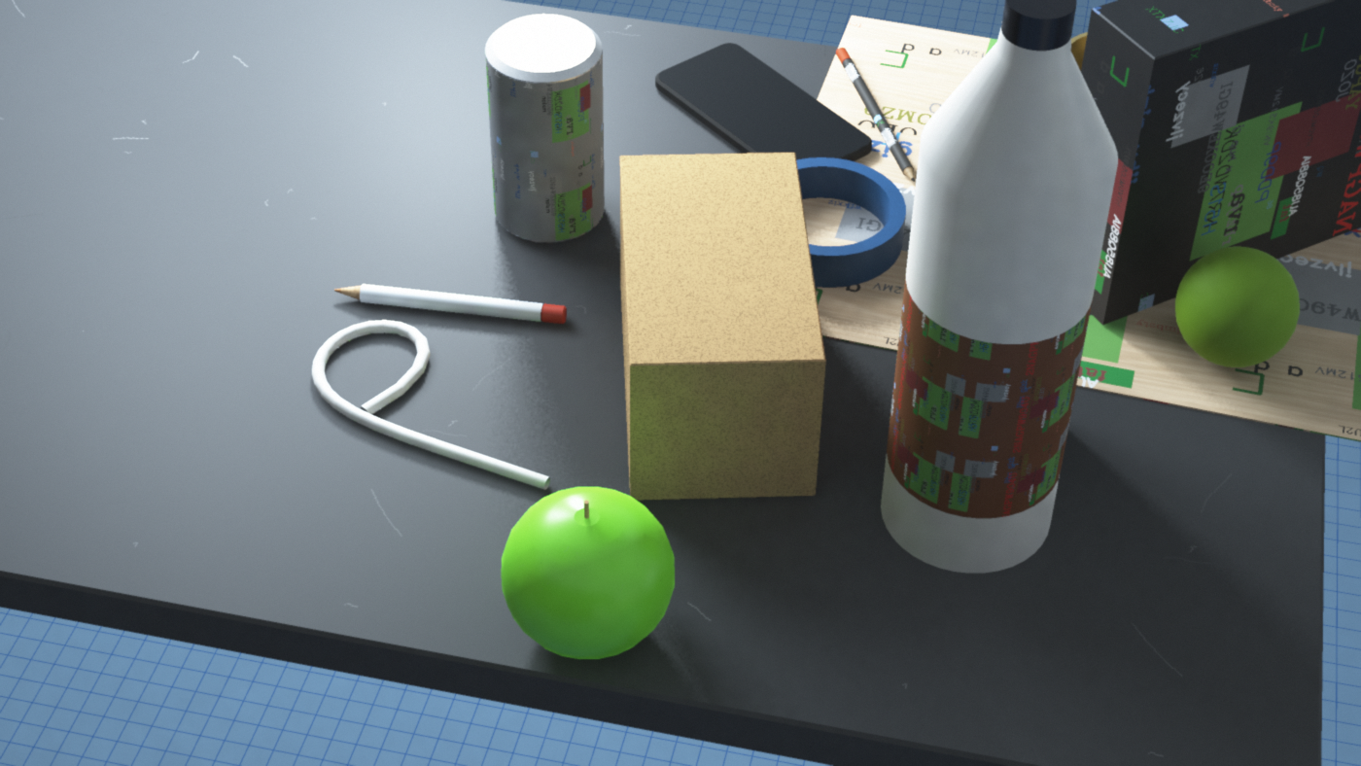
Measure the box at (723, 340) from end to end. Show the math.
Real size ≈ 19.4 cm
Edges: (719, 154), (728, 497)
Size in the image = √((728 - 719)² + (497 - 154)²) = 343 px
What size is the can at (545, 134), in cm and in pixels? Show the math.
Real size ≈ 13.3 cm
Edges: (543, 14), (547, 242)
Size in the image = √((547 - 543)² + (242 - 14)²) = 228 px
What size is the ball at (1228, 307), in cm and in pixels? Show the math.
Real size ≈ 6.5 cm
Edges: (1175, 307), (1299, 307)
Size in the image = 1299 - 1175 = 124 px
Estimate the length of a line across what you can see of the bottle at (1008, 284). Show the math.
Real size ≈ 8.5 cm
Edges: (906, 274), (1093, 294)
Size in the image = √((1093 - 906)² + (294 - 274)²) = 188 px
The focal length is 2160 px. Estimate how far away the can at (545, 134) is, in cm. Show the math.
Depth = focal length · real size / size in the image = 2160 · 13.3 / 228 = 126.0 cm
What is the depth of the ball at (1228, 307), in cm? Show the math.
Depth = focal length · real size / size in the image = 2160 · 6.5 / 124 = 113.2 cm
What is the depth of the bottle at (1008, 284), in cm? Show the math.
Depth = focal length · real size / size in the image = 2160 · 8.5 / 188 = 97.7 cm
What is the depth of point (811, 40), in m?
3.131
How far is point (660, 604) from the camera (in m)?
1.020
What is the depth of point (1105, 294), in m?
1.219
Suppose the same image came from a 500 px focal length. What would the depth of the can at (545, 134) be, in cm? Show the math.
Depth = focal length · real size / size in the image = 500 · 13.3 / 228 = 29.2 cm
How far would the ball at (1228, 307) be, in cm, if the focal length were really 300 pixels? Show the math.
Depth = focal length · real size / size in the image = 300 · 6.5 / 124 = 15.7 cm
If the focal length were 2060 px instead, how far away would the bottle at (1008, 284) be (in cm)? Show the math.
Depth = focal length · real size / size in the image = 2060 · 8.5 / 188 = 93.1 cm
